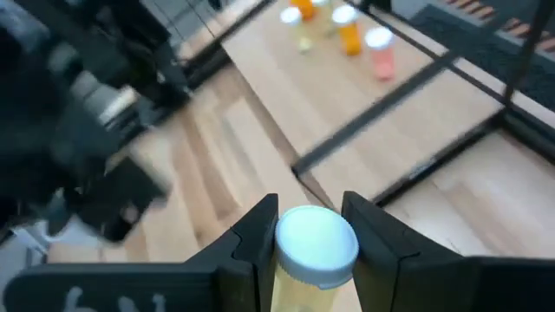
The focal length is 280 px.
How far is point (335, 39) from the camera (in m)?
0.412
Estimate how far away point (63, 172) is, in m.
0.189
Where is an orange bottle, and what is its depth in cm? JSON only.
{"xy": [343, 16], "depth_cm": 33.9}
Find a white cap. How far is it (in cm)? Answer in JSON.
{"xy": [316, 242], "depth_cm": 8.2}
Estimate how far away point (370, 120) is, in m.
0.333
